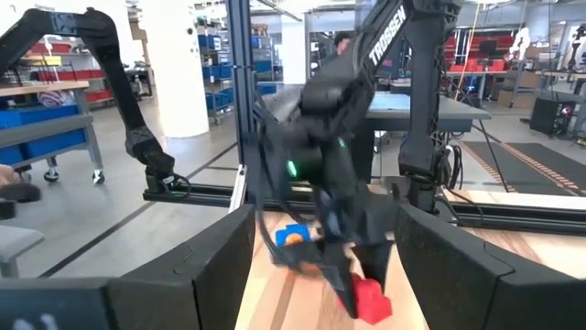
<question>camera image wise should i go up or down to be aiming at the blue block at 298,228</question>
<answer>down</answer>
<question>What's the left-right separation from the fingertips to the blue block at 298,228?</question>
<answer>10 mm left</answer>
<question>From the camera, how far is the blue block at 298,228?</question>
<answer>533 mm</answer>
